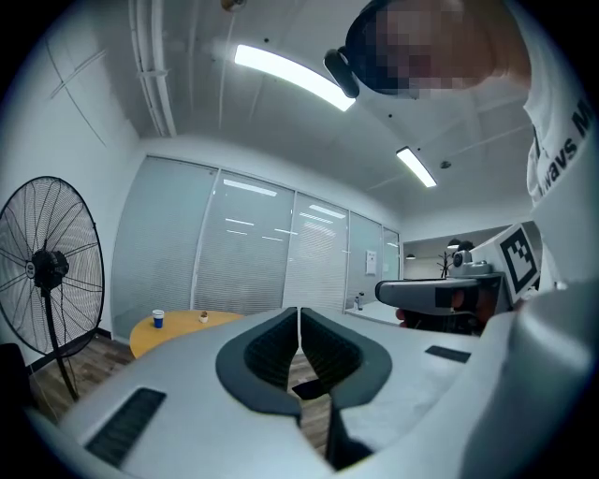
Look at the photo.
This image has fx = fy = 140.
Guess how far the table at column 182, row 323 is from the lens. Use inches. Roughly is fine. The camera is 30 inches from the table at column 182, row 323.
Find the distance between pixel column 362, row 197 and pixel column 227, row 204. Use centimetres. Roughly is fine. Looks like 263 centimetres.
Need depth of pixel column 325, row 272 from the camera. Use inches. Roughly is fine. Estimated at 84 inches.
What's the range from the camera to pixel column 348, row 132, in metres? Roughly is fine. 2.13 metres or so.
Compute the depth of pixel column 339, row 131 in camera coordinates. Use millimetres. I'd say 2141 millimetres.
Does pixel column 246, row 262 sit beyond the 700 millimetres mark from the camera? Yes
